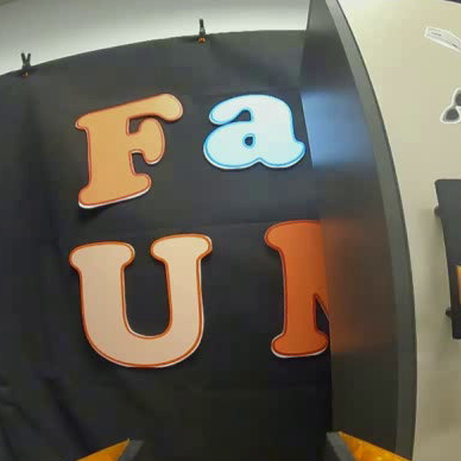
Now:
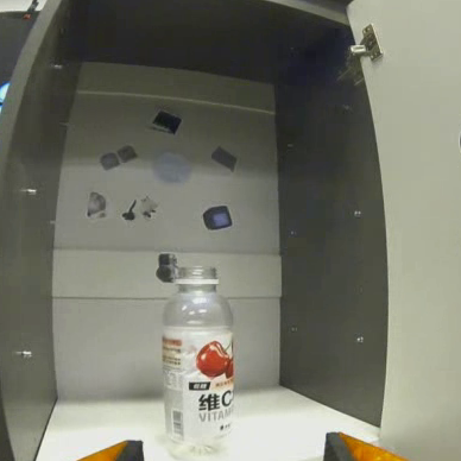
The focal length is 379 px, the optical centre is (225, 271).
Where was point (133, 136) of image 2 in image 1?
hidden
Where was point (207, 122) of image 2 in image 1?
hidden
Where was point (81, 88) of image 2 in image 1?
hidden
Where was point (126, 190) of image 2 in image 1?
hidden
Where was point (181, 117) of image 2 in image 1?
hidden
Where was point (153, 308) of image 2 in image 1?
hidden
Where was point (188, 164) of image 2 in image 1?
hidden
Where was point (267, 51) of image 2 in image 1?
out of view
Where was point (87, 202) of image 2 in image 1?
hidden
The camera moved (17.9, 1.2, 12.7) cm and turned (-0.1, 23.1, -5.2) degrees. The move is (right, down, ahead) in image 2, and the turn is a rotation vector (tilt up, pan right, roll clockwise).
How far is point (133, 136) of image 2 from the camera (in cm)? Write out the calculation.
Same point in image 1: hidden, so can't triangulate
Depth ≈ 55.8 cm
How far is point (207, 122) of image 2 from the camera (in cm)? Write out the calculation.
Same point in image 1: hidden, so can't triangulate
Depth ≈ 59.9 cm
